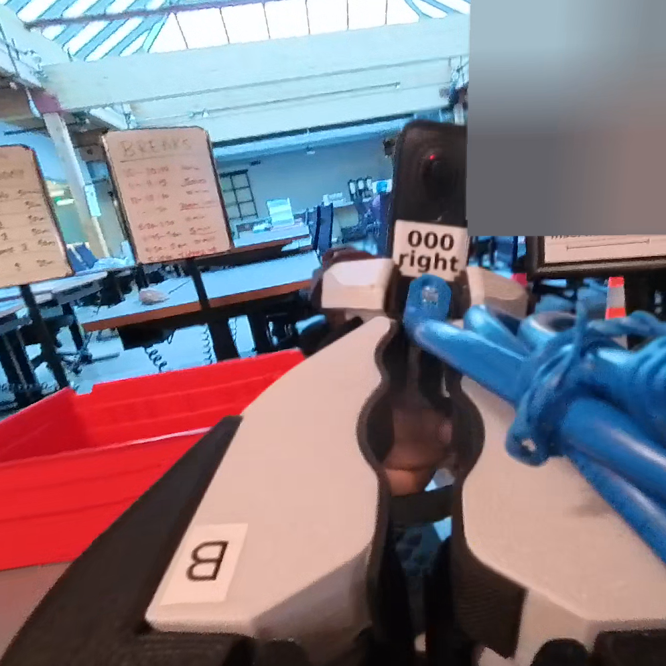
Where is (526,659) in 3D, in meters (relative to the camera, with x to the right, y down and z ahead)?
(0.026, 0.043, 0.065)

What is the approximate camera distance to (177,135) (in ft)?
4.940

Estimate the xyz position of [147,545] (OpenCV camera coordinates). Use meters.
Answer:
(-0.023, 0.029, 0.076)

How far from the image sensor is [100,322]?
5.953 ft

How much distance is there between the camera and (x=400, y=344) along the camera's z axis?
122 millimetres

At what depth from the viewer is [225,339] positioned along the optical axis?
1.849m

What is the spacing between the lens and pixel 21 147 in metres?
1.481

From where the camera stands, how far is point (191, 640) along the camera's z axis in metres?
0.063

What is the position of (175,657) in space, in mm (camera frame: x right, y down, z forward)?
(-16, 36, 61)

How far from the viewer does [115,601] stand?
0.069 m

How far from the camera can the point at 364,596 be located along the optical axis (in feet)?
0.225

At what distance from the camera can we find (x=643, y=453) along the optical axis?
59mm
